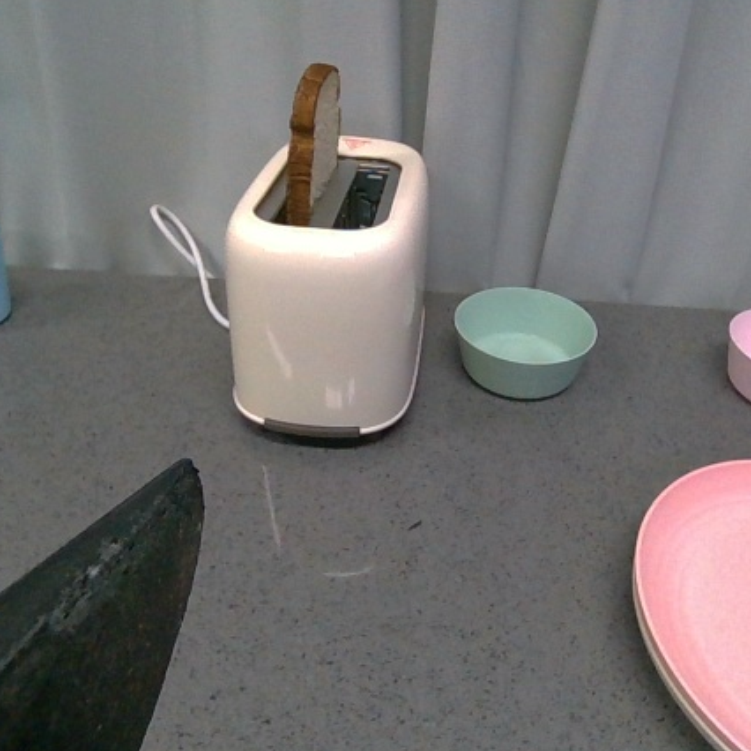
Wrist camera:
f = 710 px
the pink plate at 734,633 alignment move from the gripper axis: right: 16.3 cm; down: 26.3 cm
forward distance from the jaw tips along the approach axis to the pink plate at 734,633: 18.3 cm
